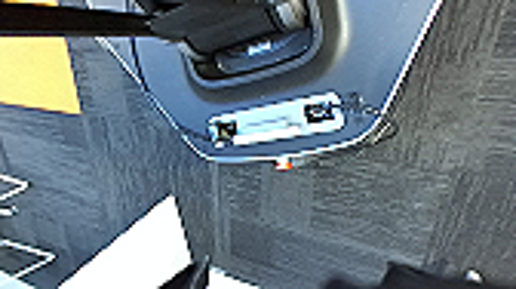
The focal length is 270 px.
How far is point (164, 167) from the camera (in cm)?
93.2
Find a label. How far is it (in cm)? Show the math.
Pixel: (271, 124)
Opposite edges: (209, 132), (342, 110)
Size in the image = √((342 - 209)² + (132 - 110)²) = 135 px
True size ≈ 21.9 cm
Depth = focal length × true size / size in the image = 270 × 21.9 / 135 = 43.8 cm
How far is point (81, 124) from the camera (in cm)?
102.0
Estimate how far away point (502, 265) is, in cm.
63.0
